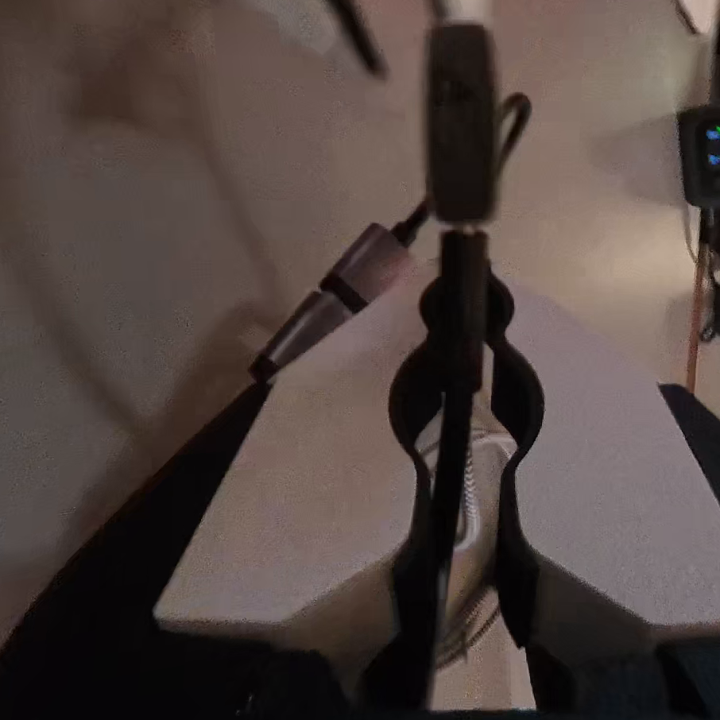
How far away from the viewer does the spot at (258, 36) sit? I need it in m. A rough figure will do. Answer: ~0.21 metres
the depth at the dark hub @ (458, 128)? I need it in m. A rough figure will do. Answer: ~0.08 metres
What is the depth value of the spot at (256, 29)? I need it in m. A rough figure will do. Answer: ~0.20 metres
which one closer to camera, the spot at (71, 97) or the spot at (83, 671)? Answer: the spot at (83, 671)
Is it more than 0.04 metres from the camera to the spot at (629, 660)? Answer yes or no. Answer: yes
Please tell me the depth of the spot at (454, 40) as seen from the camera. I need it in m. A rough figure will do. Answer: ~0.08 metres
